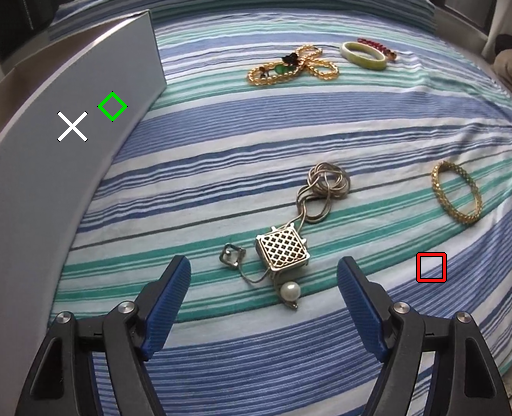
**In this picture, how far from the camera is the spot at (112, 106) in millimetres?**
160 mm.

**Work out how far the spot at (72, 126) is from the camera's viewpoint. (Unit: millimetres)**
122 mm.

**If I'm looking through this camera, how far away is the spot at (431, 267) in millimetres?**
130 mm.

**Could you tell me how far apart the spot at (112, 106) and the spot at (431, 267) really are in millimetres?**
280 mm.

